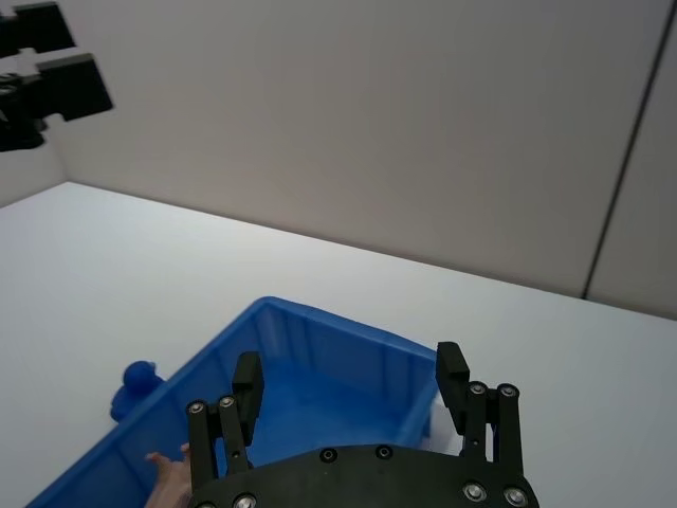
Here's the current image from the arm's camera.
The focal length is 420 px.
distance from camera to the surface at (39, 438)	367 millimeters.
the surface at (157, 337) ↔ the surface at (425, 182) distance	347 millimeters.
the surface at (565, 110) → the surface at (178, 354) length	443 millimeters.
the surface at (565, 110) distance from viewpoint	375 millimeters.
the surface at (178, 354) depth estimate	432 millimeters.
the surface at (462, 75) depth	403 millimeters.
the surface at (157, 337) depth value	455 millimeters.
